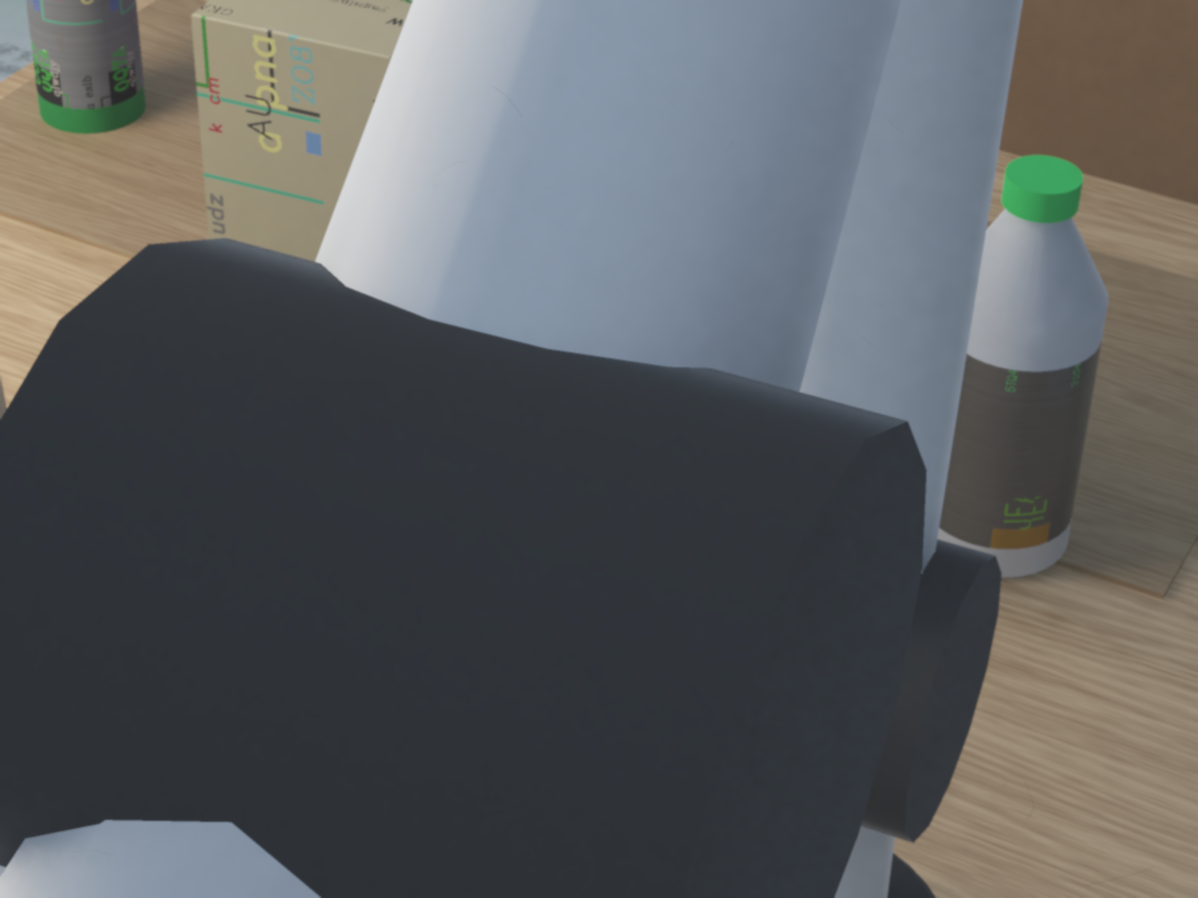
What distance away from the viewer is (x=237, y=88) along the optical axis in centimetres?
99.0

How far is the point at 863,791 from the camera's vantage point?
346 mm

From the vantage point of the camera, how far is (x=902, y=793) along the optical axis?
2.388ft

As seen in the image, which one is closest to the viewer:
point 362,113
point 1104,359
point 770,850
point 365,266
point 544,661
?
point 544,661

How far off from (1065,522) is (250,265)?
770mm

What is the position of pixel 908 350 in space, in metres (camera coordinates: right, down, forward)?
(0.084, -0.027, 0.686)

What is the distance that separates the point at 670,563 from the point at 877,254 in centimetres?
40.0

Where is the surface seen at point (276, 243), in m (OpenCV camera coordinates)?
(-0.131, -0.083, 1.026)

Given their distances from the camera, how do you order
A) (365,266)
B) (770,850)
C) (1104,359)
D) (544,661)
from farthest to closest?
(1104,359)
(365,266)
(770,850)
(544,661)

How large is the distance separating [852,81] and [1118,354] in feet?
2.833

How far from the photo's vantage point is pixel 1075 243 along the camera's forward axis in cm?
98.4

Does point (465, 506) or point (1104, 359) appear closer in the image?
point (465, 506)

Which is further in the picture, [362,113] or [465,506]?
[362,113]

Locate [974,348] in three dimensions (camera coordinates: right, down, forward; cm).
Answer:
(14.8, -4.0, 99.6)

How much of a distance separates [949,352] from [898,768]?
4.82 inches

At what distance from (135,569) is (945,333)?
0.429 metres

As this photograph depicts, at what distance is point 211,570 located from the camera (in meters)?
0.289

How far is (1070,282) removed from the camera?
98.2cm

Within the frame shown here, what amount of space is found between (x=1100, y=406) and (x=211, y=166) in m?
0.421

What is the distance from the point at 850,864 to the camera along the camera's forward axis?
2.583 ft

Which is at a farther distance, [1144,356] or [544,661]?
[1144,356]

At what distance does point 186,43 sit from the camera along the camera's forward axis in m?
1.425

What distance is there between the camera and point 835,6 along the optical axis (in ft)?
1.148
